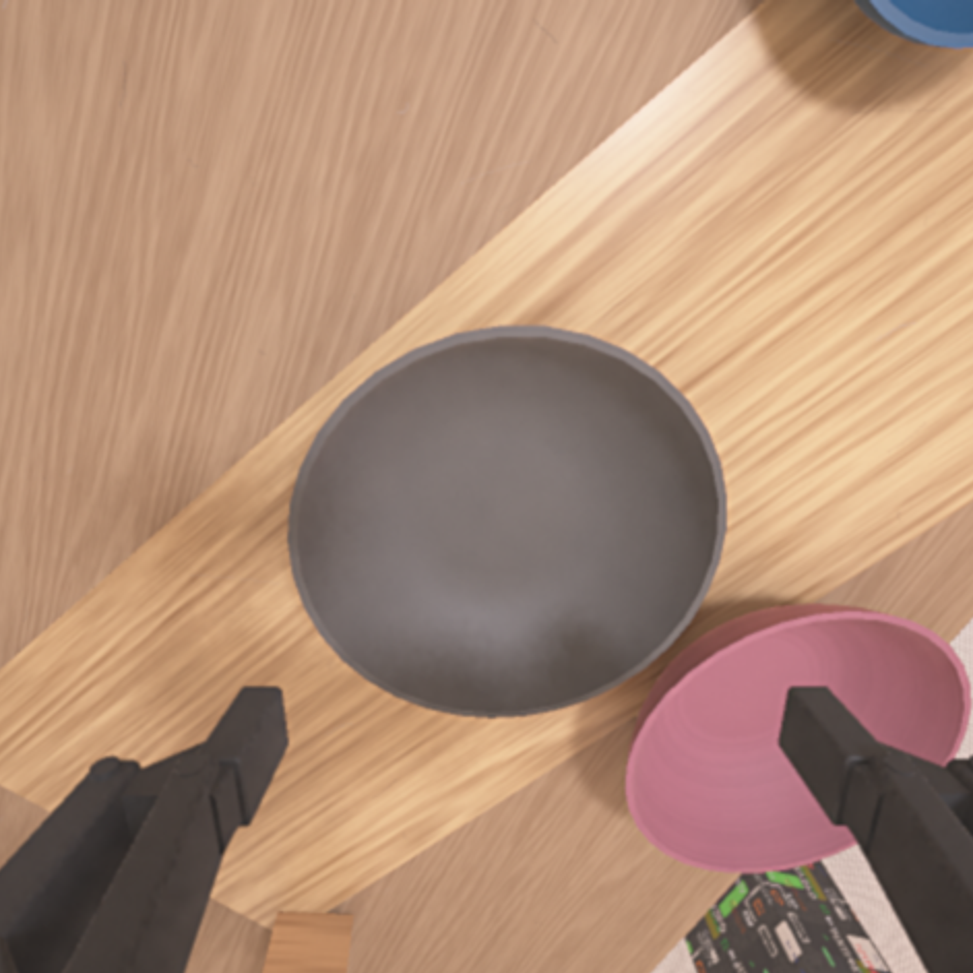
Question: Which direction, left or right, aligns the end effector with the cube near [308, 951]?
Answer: The side of the gripper that the cube near [308, 951] is on is the left.

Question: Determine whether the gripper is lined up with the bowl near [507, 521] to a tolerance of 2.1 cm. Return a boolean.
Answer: True

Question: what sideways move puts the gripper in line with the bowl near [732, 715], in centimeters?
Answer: The lateral shift required before the jaws line up with the bowl near [732, 715] is 10.9 cm to the right.

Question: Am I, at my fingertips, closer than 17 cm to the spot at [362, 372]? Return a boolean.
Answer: True

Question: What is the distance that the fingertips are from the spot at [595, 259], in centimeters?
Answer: From the fingertips, the distance to the spot at [595, 259] comes to 14.5 cm.

